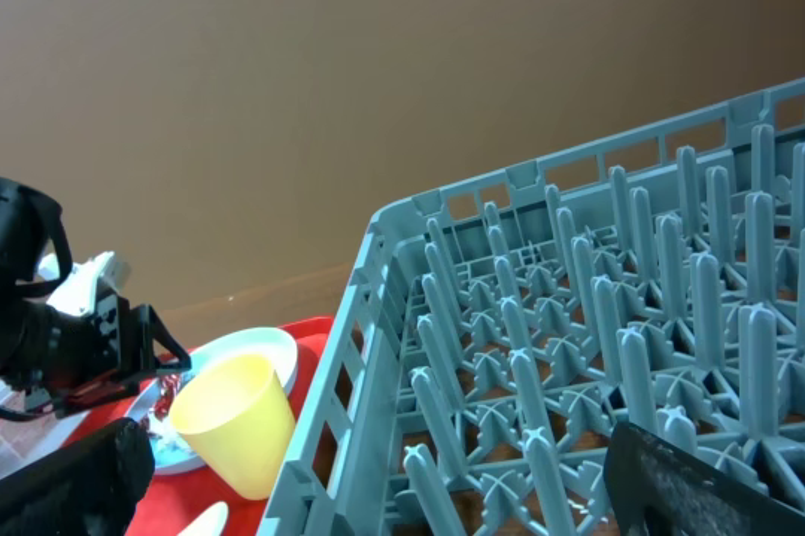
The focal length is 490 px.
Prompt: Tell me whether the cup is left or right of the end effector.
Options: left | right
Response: left

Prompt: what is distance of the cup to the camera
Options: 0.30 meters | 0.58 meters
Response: 0.30 meters

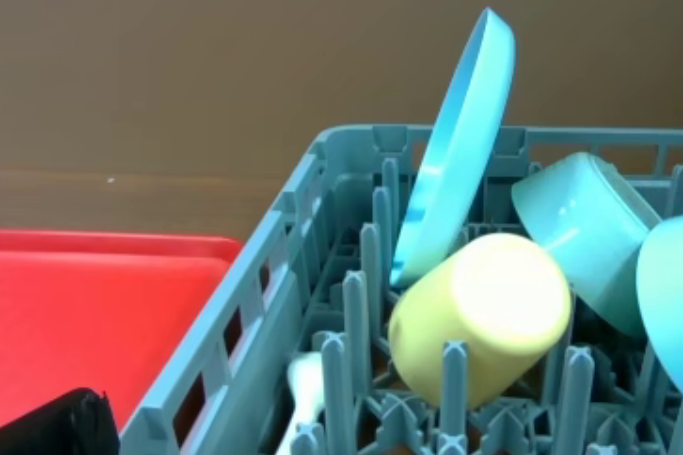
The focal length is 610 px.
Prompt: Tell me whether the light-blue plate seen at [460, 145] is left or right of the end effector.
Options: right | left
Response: right

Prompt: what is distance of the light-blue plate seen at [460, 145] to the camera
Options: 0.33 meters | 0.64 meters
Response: 0.33 meters

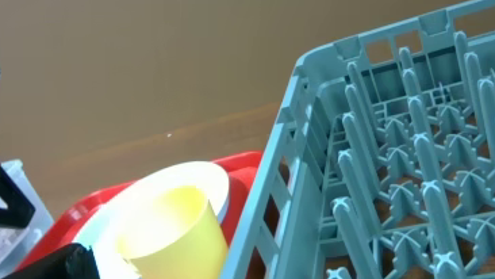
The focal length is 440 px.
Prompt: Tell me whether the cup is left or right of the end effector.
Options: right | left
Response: left

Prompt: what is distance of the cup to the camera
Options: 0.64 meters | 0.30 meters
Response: 0.30 meters

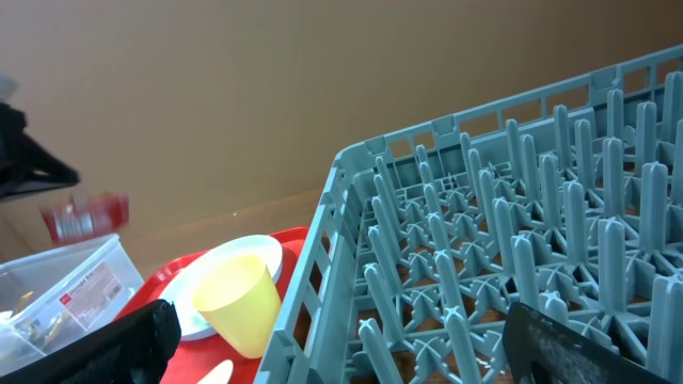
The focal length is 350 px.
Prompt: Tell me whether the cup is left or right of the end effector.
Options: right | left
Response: left

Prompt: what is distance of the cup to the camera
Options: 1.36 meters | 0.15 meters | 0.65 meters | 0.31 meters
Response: 0.31 meters

